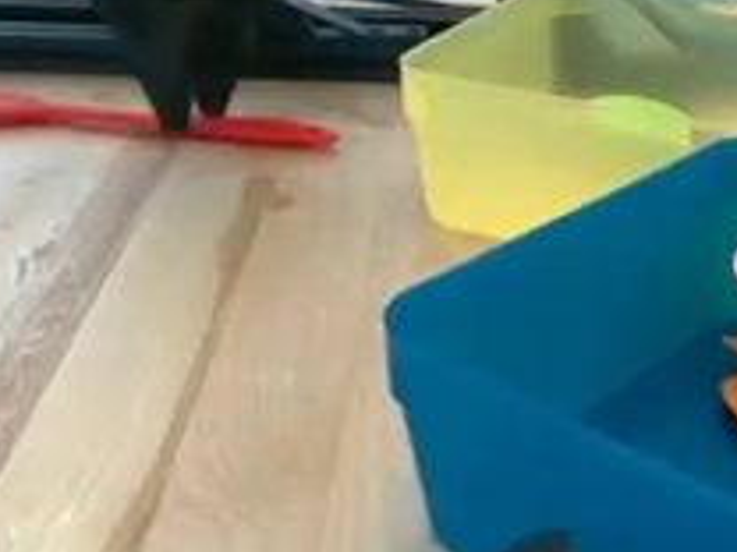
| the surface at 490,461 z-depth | 27.8 cm. |
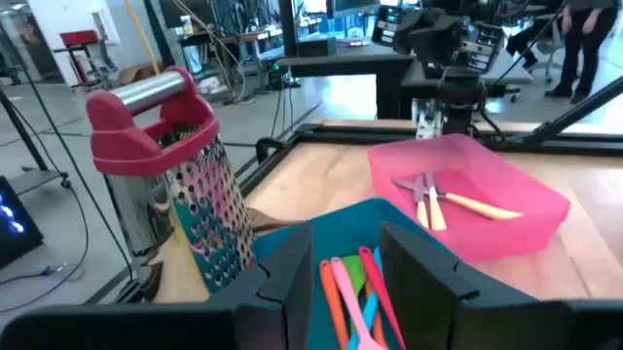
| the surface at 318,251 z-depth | 40.3 cm. |
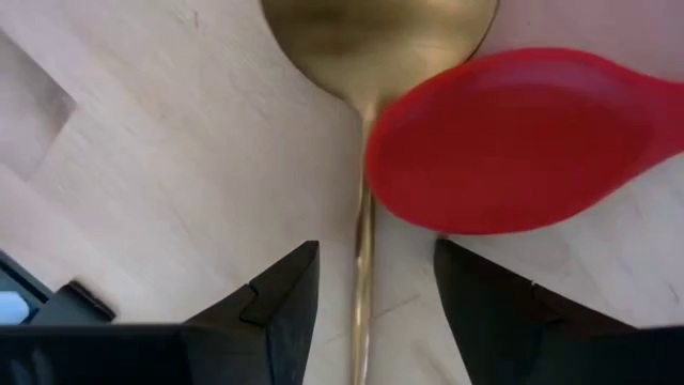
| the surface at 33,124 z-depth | 11.9 cm. |
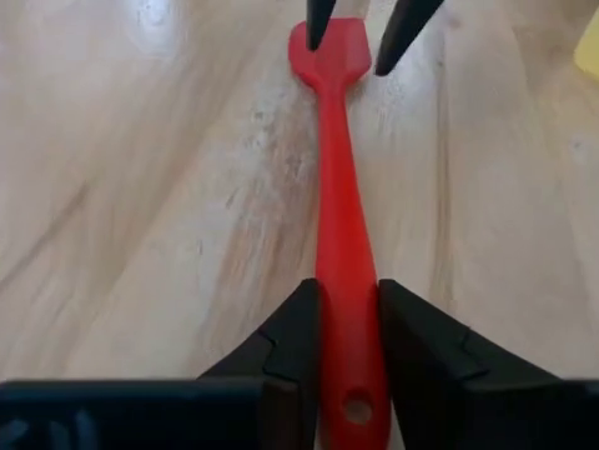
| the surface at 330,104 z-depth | 16.0 cm. |
